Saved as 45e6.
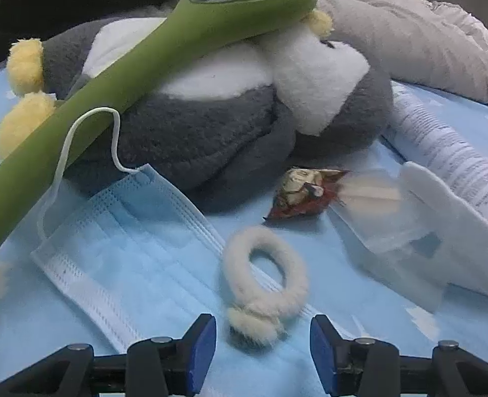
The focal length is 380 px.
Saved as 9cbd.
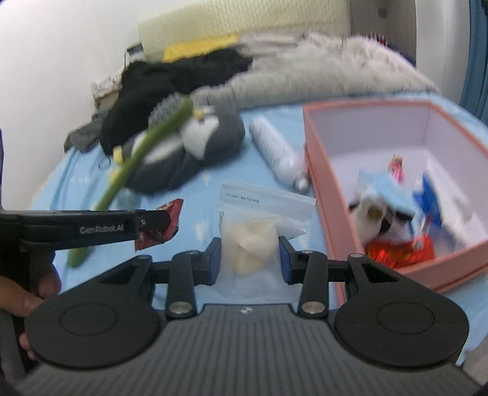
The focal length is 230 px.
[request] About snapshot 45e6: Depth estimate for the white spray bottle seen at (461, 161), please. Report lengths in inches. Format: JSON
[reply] {"answer_in": 11.7}
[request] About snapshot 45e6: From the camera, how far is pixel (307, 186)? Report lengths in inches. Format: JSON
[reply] {"answer_in": 9.9}
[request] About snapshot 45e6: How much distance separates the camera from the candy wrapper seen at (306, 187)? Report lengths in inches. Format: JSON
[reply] {"answer_in": 9.9}
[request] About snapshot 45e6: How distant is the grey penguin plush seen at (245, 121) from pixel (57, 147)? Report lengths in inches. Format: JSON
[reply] {"answer_in": 4.8}
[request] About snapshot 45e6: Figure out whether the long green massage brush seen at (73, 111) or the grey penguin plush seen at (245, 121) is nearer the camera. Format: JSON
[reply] {"answer": "long green massage brush"}
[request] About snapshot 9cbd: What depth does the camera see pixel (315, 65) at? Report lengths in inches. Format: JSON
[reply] {"answer_in": 25.1}
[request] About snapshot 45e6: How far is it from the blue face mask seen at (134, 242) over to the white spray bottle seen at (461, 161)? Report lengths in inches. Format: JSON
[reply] {"answer_in": 11.0}
